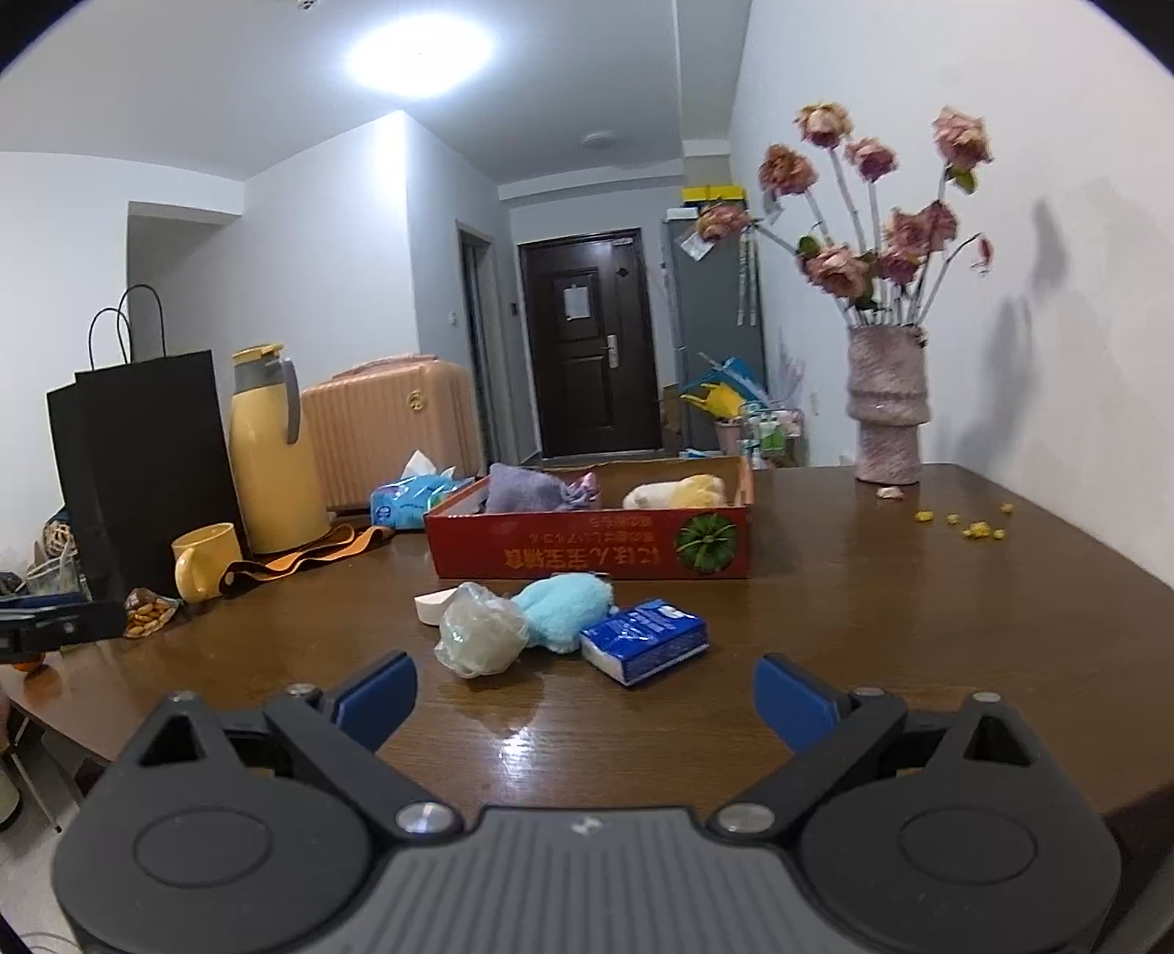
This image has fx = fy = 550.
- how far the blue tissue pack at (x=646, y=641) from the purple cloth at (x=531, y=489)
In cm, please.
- 33.5 centimeters
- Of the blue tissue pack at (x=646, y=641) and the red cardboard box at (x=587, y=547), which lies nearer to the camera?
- the blue tissue pack
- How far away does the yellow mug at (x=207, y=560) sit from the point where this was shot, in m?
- 0.557 meters
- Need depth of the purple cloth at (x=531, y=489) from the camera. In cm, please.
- 65.1 centimeters
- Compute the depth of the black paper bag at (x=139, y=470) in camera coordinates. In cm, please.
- 52.5 centimeters
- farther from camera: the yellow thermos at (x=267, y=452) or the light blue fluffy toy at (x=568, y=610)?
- the yellow thermos
